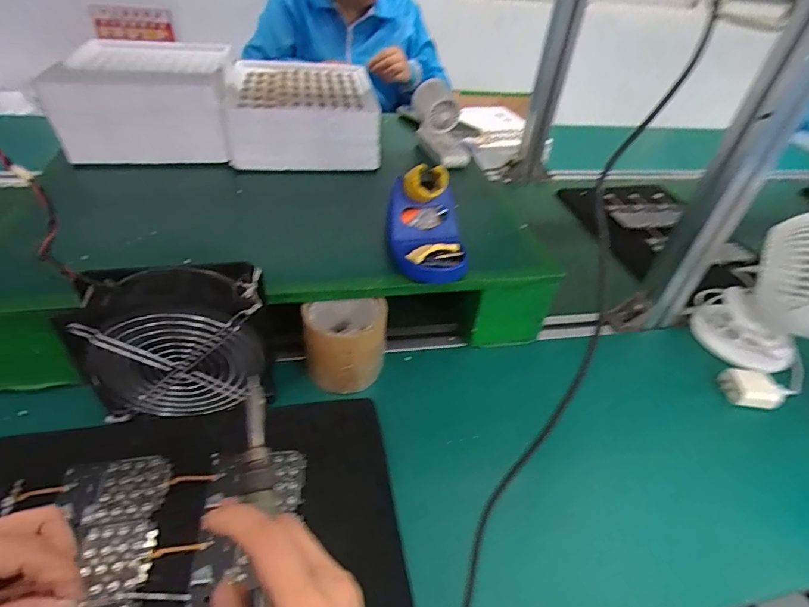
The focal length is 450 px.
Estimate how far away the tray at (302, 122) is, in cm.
69.0
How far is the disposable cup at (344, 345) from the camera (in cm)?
48.6
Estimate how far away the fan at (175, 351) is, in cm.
41.2
